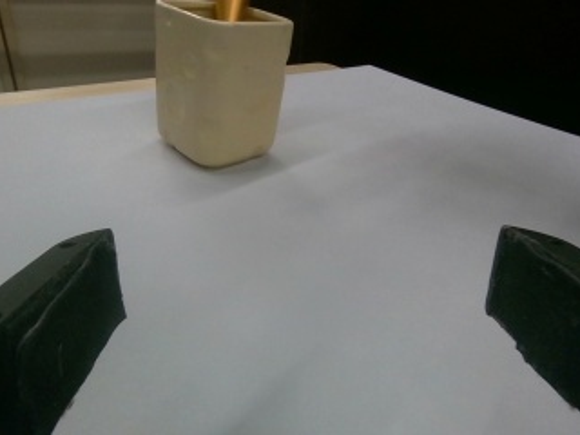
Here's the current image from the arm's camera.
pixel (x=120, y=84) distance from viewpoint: 49.7 centimeters
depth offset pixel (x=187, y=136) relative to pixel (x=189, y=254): 7.1 centimeters
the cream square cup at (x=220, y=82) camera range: 26.5 centimeters
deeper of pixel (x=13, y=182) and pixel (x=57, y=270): pixel (x=13, y=182)
